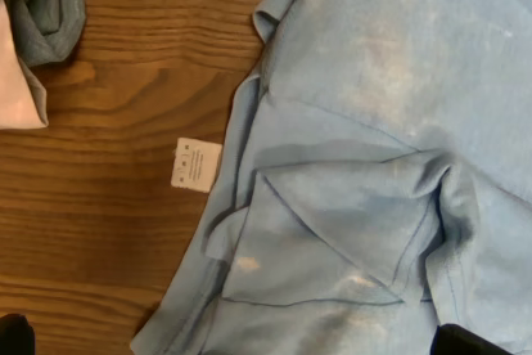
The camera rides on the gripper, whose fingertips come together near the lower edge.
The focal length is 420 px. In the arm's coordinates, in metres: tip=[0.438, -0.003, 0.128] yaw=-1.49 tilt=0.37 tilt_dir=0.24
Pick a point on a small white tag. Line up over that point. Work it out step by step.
Small white tag: at (198, 153)
Going straight down, the gripper lands at: (247, 241)
Offset right in the picture ≈ -0.028 m
Offset up in the picture ≈ 0.041 m
Picture right, in the arm's axes = (cos(yaw), sin(yaw)) = (cos(-1.49), sin(-1.49)) = (0.081, -0.997)
Picture up, in the arm's axes = (-sin(yaw), cos(yaw)) = (0.997, 0.081)
Move = offset right × picture right + offset up × picture up = -0.028 × (0.081, -0.997) + 0.041 × (0.997, 0.081) = (0.039, 0.031) m
New position = tip + move = (0.438, -0.003) + (0.039, 0.031) = (0.477, 0.028) m
Distance to move = √(0.039² + 0.031²) = 0.050 m
Lined up to begin with (within 0.02 m)? 0.050 ≥ 0.02, so no
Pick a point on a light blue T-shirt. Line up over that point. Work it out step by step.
Light blue T-shirt: at (427, 201)
Going straight down, the gripper lands at: (247, 241)
Offset right in the picture ≈ 0.087 m
Offset up in the picture ≈ 0.020 m
Picture right, in the arm's axes = (cos(yaw), sin(yaw)) = (cos(-1.49), sin(-1.49)) = (0.081, -0.997)
Picture up, in the arm's axes = (-sin(yaw), cos(yaw)) = (0.997, 0.081)
Move = offset right × picture right + offset up × picture up = 0.087 × (0.081, -0.997) + 0.020 × (0.997, 0.081) = (0.027, -0.085) m
New position = tip + move = (0.438, -0.003) + (0.027, -0.085) = (0.465, -0.088) m
Distance to move = √(0.027² + (-0.085)²) = 0.089 m
Lined up to begin with (within 0.02 m)? 0.089 ≥ 0.02, so no
